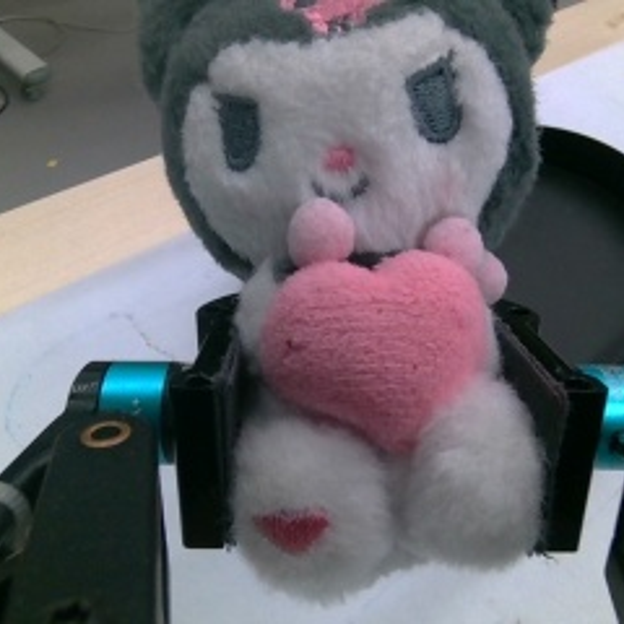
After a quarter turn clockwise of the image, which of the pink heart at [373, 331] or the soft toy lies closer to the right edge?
the soft toy
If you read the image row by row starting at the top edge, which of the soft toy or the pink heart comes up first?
the soft toy
